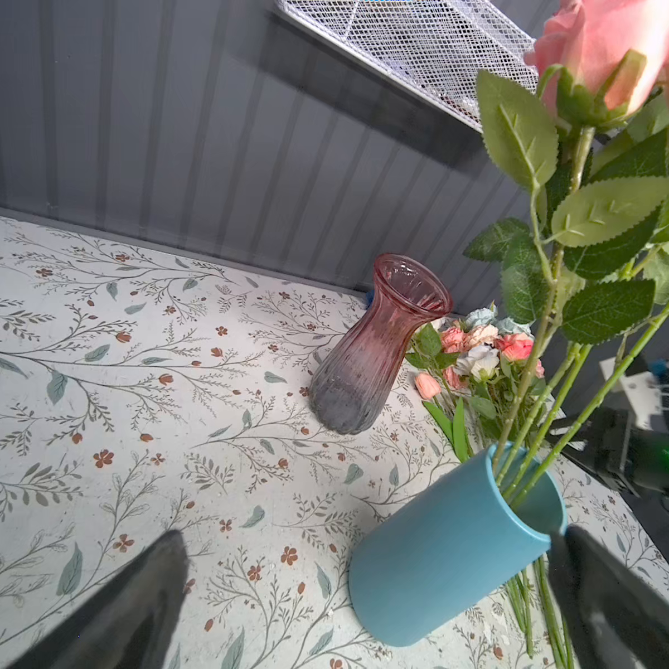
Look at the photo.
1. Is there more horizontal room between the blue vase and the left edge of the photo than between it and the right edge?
yes
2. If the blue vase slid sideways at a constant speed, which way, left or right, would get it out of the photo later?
left
